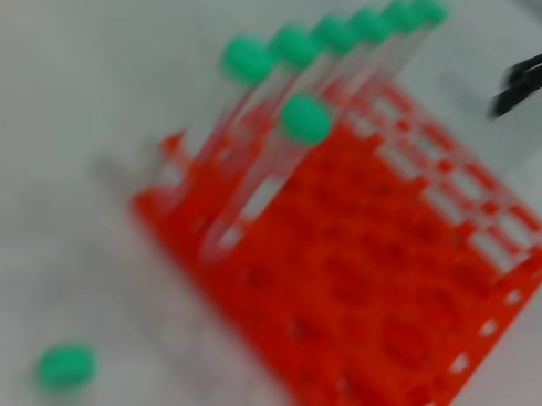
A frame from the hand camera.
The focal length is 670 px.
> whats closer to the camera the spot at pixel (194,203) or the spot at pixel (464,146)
the spot at pixel (194,203)
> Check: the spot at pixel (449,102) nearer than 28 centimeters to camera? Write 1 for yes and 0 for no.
0
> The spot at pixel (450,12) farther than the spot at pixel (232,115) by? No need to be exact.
roughly 46 centimeters
